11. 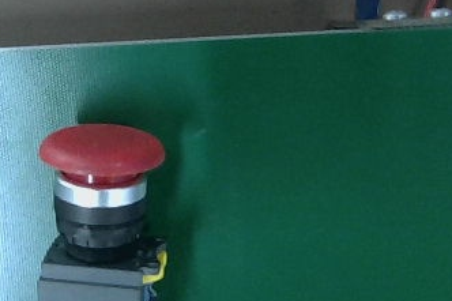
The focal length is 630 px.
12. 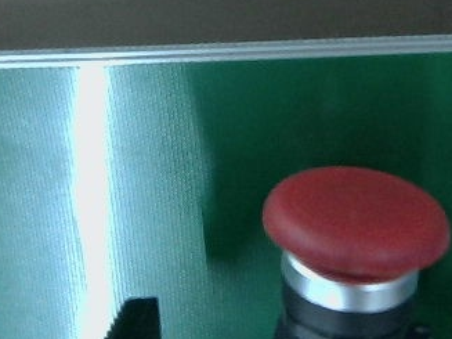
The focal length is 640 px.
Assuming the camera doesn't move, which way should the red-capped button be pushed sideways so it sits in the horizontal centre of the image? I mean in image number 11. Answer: right
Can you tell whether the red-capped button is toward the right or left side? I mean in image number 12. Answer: right
